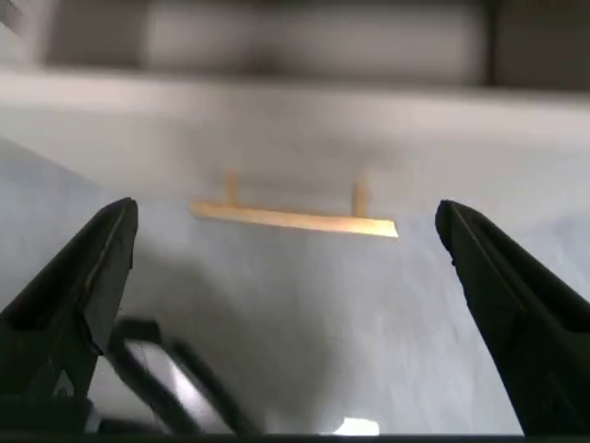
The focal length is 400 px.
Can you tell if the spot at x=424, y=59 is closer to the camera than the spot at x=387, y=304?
Yes
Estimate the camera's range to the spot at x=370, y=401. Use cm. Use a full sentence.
In this image, the depth of the spot at x=370, y=401 is roughly 68.7 cm.
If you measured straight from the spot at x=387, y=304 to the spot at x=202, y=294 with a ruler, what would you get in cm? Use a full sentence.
The 3D distance between the spot at x=387, y=304 and the spot at x=202, y=294 comes to 32.9 cm.
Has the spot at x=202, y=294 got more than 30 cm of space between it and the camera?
Yes
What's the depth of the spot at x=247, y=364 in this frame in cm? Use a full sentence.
Looking through the camera, the spot at x=247, y=364 is about 70.9 cm away.
